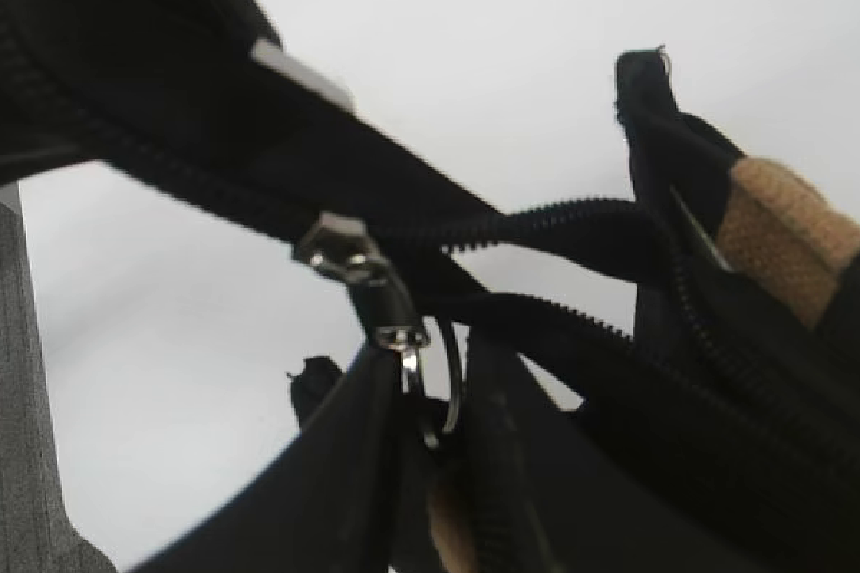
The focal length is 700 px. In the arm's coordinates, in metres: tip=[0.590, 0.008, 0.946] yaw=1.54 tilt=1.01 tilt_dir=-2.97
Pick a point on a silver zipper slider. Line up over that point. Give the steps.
Silver zipper slider: pixel (338, 250)
Where the gripper would land: (580, 545)
Offset right in the image ≈ -0.004 m
Offset up in the image ≈ 0.012 m
Image right, in the arm's axes = (cos(yaw), sin(yaw)) = (cos(1.54), sin(1.54)) = (0.031, 1.000)
Image up, in the arm's axes = (-sin(yaw), cos(yaw)) = (-1.000, 0.031)
Move = offset right * image right + offset up * image up = -0.004 * (0.031, 1.000) + 0.012 * (-1.000, 0.031) = (-0.012, -0.004) m
Target = tip + move = (0.590, 0.008) + (-0.012, -0.004) = (0.578, 0.004) m
Length of the move = sqrt((-0.012)^2 + (-0.004)^2) = 0.013 m
Lined up already (within 0.02 m)? 0.013 < 0.02, so yes
